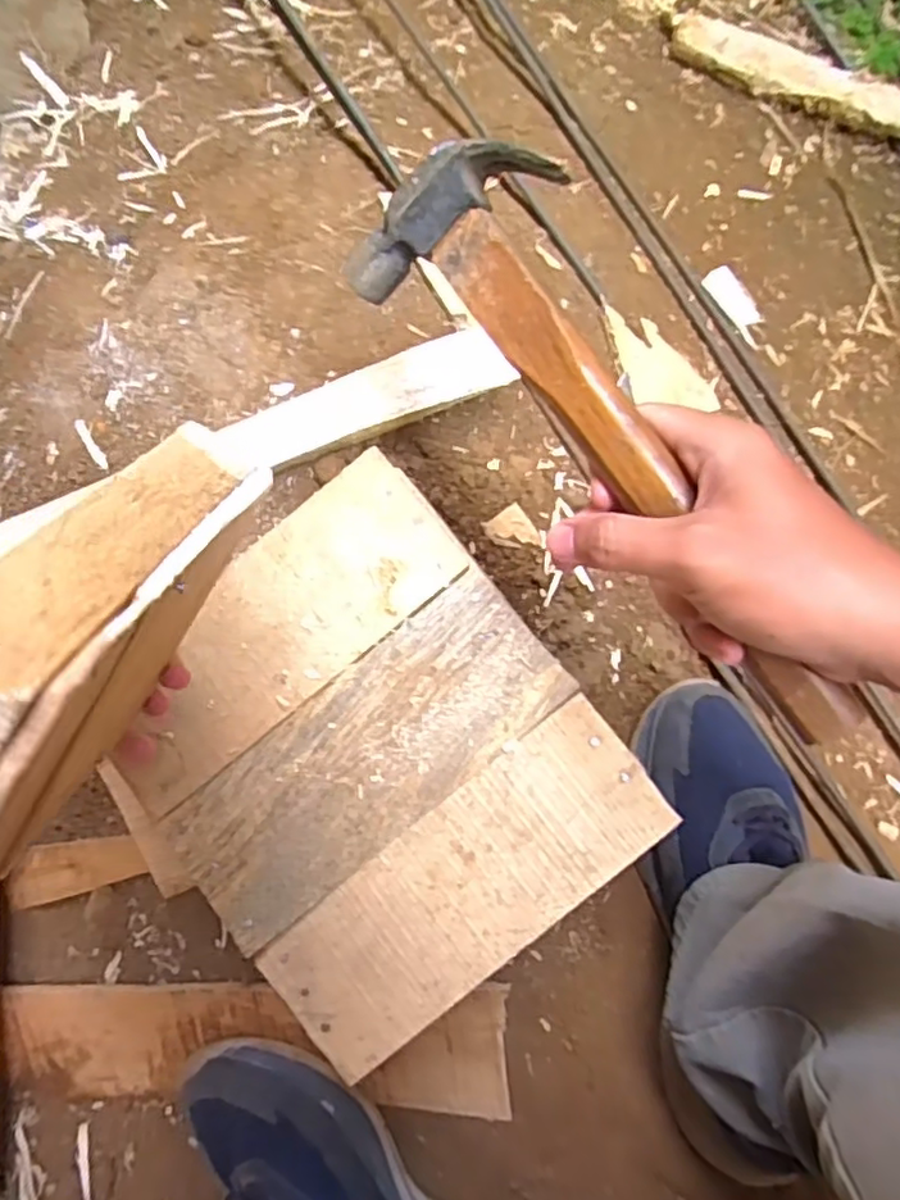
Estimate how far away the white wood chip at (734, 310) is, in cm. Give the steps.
Edge pixels: (702, 279), (757, 349)
Real size ≈ 7.3 cm
Size in the image = √((757 - 702)² + (349 - 279)²) = 89 px
Focal length ≈ 750 px
Distance = focal length · real size / size in the image = 750 · 7.3 / 89 = 61.5 cm
